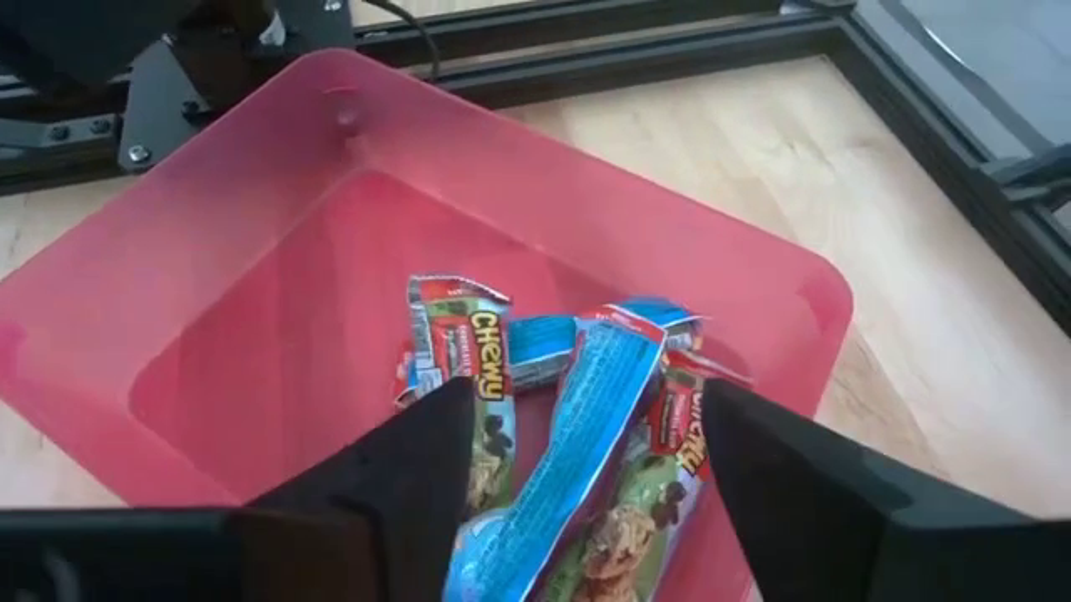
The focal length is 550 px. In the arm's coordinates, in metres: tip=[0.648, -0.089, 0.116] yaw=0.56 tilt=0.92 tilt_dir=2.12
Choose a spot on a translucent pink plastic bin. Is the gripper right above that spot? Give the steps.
Translucent pink plastic bin: pixel (804, 310)
Spot straight below the gripper: (563, 490)
Gap right in the picture ≈ 0.092 m
Gap up in the picture ≈ 0.066 m
Picture right, in the arm's axes = (cos(yaw), sin(yaw)) = (cos(0.56), sin(0.56)) = (0.847, 0.531)
Picture up, in the arm's axes = (-sin(yaw), cos(yaw)) = (-0.531, 0.847)
Move = gap right · picture right + gap up · picture up = 0.092 · (0.847, 0.531) + 0.066 · (-0.531, 0.847) = (0.043, 0.105) m
New position = tip + move = (0.648, -0.089) + (0.043, 0.105) = (0.691, 0.016) m
Distance to move = √(0.043² + 0.105²) = 0.113 m
Lined up (within 0.02 m)? 0.113 ≥ 0.02, so no
